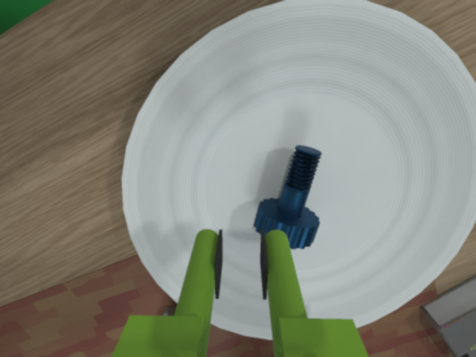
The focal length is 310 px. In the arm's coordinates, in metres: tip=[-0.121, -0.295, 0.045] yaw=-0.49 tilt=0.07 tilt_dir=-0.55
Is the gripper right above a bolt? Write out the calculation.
Bolt: pixel (293, 202)
Where the gripper would land: (235, 185)
Offset right in the image ≈ 0.032 m
Offset up in the image ≈ -0.001 m
Image right, in the arm's axes = (cos(yaw), sin(yaw)) = (cos(-0.49), sin(-0.49)) = (0.882, -0.471)
Image up, in the arm's axes = (-sin(yaw), cos(yaw)) = (0.471, 0.882)
Move = offset right × image right + offset up × image up = 0.032 × (0.882, -0.471) + (-0.001) × (0.471, 0.882) = (0.028, -0.016) m
Goal = tip + move = (-0.121, -0.295) + (0.028, -0.016) = (-0.093, -0.311) m
Length of the move = √(0.028² + (-0.016)²) = 0.032 m
Lined up (within 0.02 m)? 0.032 ≥ 0.02, so no
